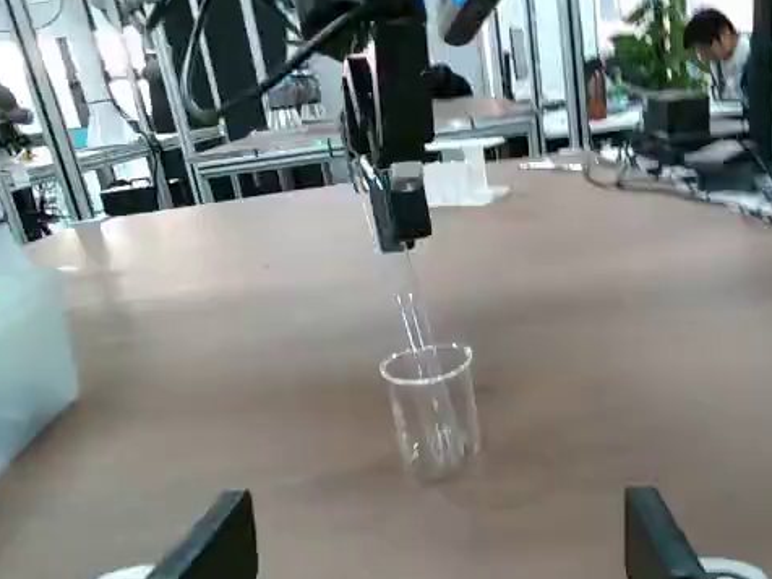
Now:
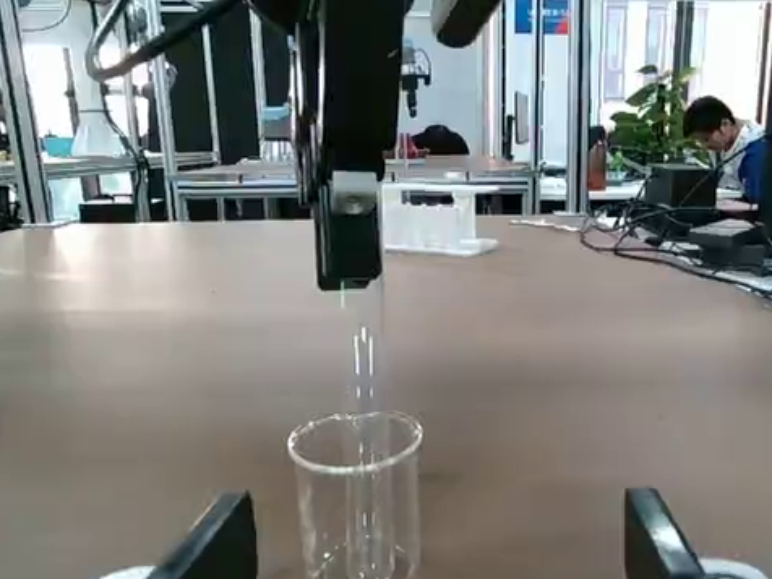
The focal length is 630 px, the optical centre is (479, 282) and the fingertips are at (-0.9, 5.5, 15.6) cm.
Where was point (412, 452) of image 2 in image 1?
[466, 367]
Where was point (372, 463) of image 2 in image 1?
[439, 375]
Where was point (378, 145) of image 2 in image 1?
[421, 140]
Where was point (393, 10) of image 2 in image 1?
[419, 43]
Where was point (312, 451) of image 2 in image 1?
[394, 376]
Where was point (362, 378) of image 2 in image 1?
[411, 325]
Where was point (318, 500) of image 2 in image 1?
[406, 406]
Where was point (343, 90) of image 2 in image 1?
[392, 105]
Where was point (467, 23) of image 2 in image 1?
[466, 26]
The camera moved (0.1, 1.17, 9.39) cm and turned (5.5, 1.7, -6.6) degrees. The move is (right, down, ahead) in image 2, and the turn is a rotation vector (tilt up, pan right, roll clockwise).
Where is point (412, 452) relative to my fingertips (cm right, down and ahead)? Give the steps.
Same point in image 1: (466, 367)
Lens distortion: small
Corrected for the turn = (466, 367) rotated by (-5.5, -1.7, 6.6) degrees = (434, 426)
Shift in y = 426 − 452 = -26 px
Pixels from centre = 426 − 282 = 144 px
Depth = (focal length × move down − pixels from centre × move ahead) ÷ shift = (630 × 1.17 − 144 × 9.39) ÷ (-26) = (737.1 − 1352.16) ÷ (-26) = -615.06 ÷ (-26) = 23.7 cm
Right of the camera = (x − centre x) × depth ÷ focal length = (412 − 479) × 23.7 ÷ 630 = -2.5 cm
Down from the camera = (y − centre y) × depth ÷ focal length = (452 − 282) × 23.7 ÷ 630 = 6.4 cm
From the fingertips = (right, down, depth) − fingertips = (-2.5, 6.4, 23.7) − (-0.9, 5.5, 15.6) = (-1.6, 0.9, 8.1) cm
If I closed now, would that point be between the fingertips? no
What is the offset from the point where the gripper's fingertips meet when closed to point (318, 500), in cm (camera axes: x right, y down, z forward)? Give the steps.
Same point in image 1: (406, 406)
Lens distortion: small
Corrected for the turn = (406, 406) rotated by (-5.5, -1.7, 6.6) degrees = (367, 460)
Shift in x = 367 − 318 = 49 px
Pixels from centre = 367 − 479 = -112 px
Depth = (focal length × move right − pixels from centre × move ahead) ÷ shift = (630 × 0.1 − (-112) × 9.39) ÷ 49 = (63 − (-1051.68)) ÷ 49 = 1114.68 ÷ 49 = 22.7 cm
Right of the camera = (x − centre x) × depth ÷ focal length = (318 − 479) × 22.7 ÷ 630 = -5.8 cm
Down from the camera = (y − centre y) × depth ÷ focal length = (500 − 282) × 22.7 ÷ 630 = 7.9 cm
From the fingertips = (right, down, depth) − fingertips = (-5.8, 7.9, 22.7) − (-0.9, 5.5, 15.6) = (-4.9, 2.4, 7.1) cm
If I closed now, would that point be between the fingertips? no
